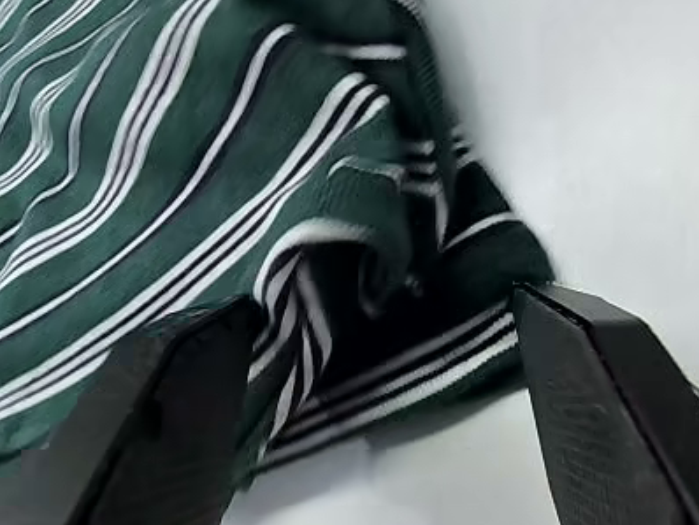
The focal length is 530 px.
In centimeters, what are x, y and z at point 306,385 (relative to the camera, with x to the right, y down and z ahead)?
(-0.9, 2.7, 11.3)

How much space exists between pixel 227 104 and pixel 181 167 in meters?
0.020

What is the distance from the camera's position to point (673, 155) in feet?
0.374

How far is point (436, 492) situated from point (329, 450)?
0.095 feet

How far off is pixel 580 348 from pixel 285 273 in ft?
0.181

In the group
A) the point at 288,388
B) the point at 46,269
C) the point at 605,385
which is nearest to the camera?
the point at 605,385

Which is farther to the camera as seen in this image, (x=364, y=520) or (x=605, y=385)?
(x=364, y=520)

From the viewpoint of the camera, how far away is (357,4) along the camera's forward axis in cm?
12.4

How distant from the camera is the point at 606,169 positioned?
0.118m

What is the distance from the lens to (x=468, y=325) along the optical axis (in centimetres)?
12.0

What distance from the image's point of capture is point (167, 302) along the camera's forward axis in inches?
5.28

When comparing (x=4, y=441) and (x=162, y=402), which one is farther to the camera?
(x=4, y=441)

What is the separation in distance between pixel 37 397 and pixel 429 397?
4.34 inches

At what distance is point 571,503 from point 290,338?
59 mm

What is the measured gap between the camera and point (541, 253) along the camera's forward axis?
0.117 m

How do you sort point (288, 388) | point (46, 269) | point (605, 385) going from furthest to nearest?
point (46, 269) → point (288, 388) → point (605, 385)

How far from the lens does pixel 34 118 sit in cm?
17.6

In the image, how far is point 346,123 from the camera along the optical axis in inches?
4.59

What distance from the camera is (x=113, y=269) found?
0.473 feet

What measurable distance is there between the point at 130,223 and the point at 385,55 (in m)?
0.079

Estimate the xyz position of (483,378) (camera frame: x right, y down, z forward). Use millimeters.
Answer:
(31, 26, 120)

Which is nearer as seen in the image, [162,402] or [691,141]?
[162,402]

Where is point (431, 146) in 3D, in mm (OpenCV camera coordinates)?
(18, -26, 120)
